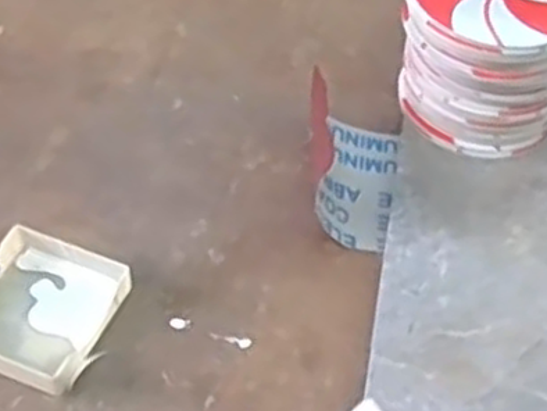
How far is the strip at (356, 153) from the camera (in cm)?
53.8
